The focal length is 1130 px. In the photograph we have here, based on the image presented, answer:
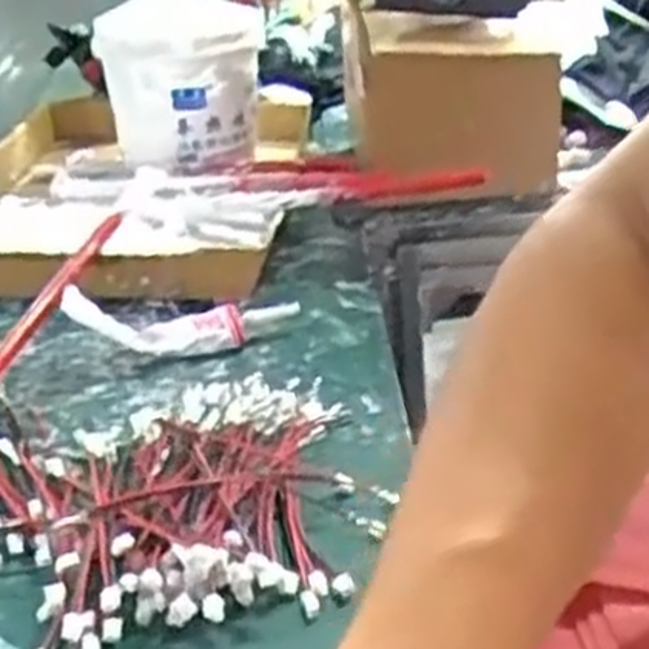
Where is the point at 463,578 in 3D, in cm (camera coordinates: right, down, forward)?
(3.6, 6.5, 29.2)

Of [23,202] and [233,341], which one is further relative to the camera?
[23,202]

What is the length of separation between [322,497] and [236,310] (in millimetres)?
169

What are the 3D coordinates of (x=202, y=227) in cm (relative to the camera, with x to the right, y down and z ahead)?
(-8.5, -6.8, 78.9)

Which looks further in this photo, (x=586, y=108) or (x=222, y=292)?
(x=586, y=108)

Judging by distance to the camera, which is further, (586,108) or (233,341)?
(586,108)

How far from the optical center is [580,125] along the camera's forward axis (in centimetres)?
86.0

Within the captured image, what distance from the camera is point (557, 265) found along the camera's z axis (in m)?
0.381

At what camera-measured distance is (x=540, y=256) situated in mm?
383

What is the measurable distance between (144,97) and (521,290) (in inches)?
21.14

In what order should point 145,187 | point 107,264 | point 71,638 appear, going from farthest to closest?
point 145,187 > point 107,264 > point 71,638

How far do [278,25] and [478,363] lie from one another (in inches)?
29.88

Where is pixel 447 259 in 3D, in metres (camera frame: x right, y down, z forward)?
(0.088, -0.046, 0.803)

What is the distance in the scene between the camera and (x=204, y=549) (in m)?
0.451

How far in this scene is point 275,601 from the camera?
1.509 feet

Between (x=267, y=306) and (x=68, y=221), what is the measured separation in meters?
0.276

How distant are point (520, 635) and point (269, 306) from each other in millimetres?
385

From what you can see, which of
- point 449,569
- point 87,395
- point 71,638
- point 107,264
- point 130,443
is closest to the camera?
point 449,569

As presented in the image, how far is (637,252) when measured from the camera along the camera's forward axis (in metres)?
0.377

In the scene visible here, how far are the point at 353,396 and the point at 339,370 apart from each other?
0.033 m

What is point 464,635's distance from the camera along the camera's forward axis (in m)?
0.285

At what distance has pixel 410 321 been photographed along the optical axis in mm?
826

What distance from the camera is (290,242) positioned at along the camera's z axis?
2.488 ft
